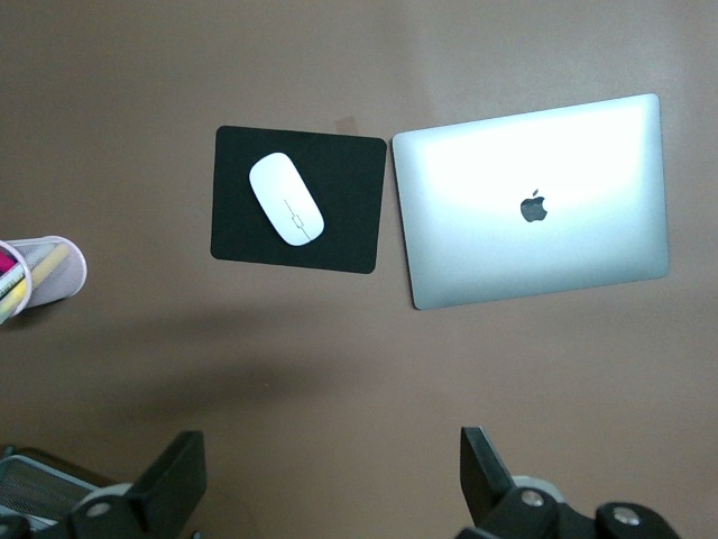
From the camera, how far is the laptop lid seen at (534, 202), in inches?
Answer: 20 in.
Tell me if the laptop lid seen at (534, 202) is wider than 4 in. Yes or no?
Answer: Yes.
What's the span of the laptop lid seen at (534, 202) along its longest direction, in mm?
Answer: 302 mm.
